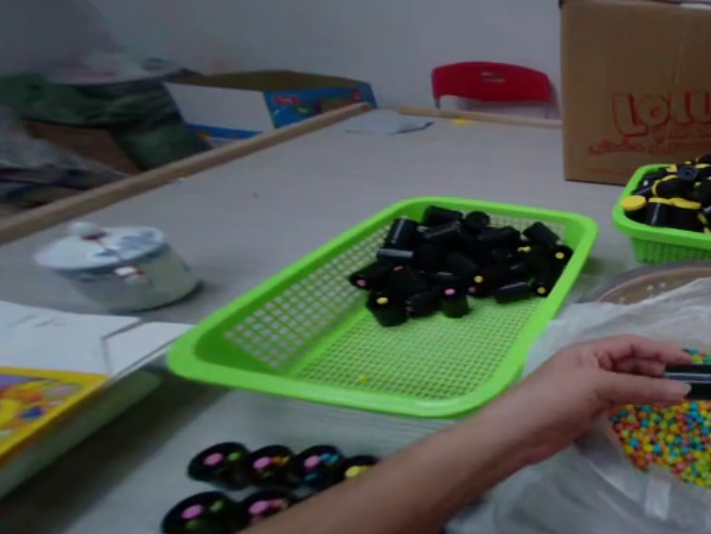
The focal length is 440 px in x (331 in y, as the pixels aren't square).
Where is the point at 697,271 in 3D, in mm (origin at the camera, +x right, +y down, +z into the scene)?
(316, 11, 376)

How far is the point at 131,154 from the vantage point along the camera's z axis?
6.365ft

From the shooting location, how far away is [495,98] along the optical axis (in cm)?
177.6

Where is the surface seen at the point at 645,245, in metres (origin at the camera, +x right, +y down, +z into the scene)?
(0.314, -0.032, 0.476)

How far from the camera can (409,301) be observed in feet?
1.76

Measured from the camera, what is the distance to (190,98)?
1.79 metres

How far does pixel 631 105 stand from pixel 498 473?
2.239 feet

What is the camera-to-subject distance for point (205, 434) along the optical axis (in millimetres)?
488

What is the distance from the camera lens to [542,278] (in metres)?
0.50

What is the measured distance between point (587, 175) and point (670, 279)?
0.44 metres

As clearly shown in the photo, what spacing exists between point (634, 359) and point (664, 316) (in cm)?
8.4

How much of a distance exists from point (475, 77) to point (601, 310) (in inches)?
66.39

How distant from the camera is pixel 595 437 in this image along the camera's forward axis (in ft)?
0.89

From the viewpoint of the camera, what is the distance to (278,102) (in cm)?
166.7

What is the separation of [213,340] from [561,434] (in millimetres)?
309

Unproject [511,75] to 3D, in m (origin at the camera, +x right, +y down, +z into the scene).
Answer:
(0.494, -0.992, 1.692)

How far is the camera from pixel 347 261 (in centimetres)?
57.7
